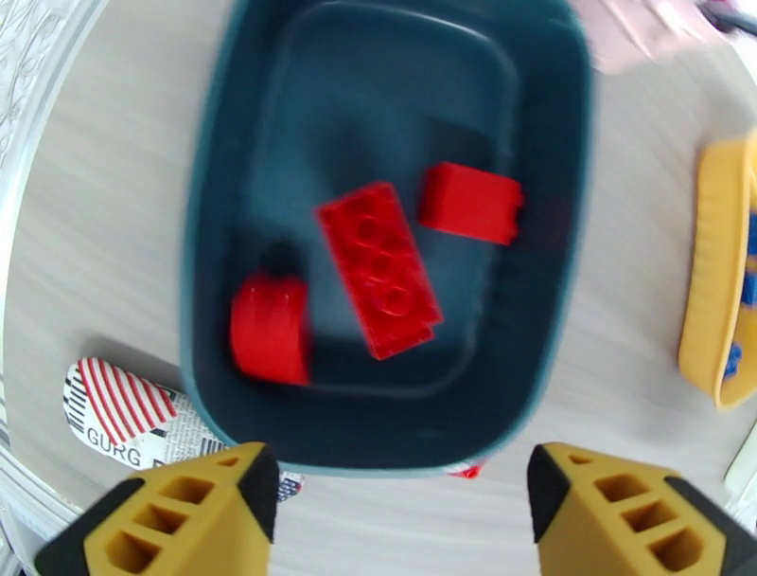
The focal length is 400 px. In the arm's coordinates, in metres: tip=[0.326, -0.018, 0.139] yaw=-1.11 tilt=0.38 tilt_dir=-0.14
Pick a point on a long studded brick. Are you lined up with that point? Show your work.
Long studded brick: pixel (379, 270)
Going straight down, the gripper lands at: (341, 328)
Offset right in the picture ~ 0.012 m
Offset up in the picture ~ 0.038 m
Picture right, in the arm's axes = (cos(yaw), sin(yaw)) = (cos(-1.11), sin(-1.11)) = (0.445, -0.896)
Picture up, in the arm's axes = (-sin(yaw), cos(yaw)) = (0.896, 0.445)
Move = offset right * picture right + offset up * picture up = 0.012 * (0.445, -0.896) + 0.038 * (0.896, 0.445) = (0.039, 0.006) m
Target = tip + move = (0.326, -0.018) + (0.039, 0.006) = (0.365, -0.012) m
Length of the move = sqrt(0.039**2 + 0.006**2) = 0.039 m
Lined up (within 0.02 m)? 0.039 >= 0.02, so no
